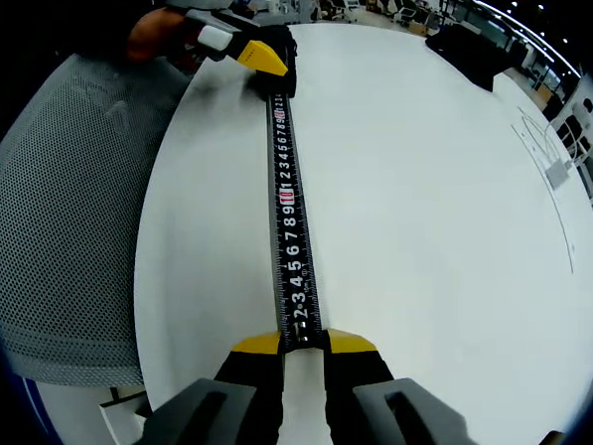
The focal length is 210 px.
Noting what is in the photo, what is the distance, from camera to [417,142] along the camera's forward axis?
0.182 meters

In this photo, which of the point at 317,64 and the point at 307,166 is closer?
the point at 307,166

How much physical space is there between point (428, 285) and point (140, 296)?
0.234 metres

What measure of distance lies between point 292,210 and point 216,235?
6.3cm

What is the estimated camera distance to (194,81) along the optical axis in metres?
0.269

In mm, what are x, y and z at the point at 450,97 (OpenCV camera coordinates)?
(243, -203, 224)

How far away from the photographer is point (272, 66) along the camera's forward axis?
159mm

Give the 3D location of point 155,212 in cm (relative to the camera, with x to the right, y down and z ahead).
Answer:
(-13.4, -1.2, 16.8)

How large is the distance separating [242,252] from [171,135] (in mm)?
185

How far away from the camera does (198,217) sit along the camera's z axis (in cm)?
16.2

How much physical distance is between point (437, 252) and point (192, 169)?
229 millimetres

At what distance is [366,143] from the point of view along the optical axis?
181mm

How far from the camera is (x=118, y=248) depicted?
0.152 meters

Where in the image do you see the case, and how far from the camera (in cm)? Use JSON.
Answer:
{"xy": [286, 80], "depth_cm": 19.1}

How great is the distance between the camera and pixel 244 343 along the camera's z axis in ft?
0.281

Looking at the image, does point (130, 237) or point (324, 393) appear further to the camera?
point (130, 237)

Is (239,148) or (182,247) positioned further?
(239,148)

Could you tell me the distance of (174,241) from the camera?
0.507 ft
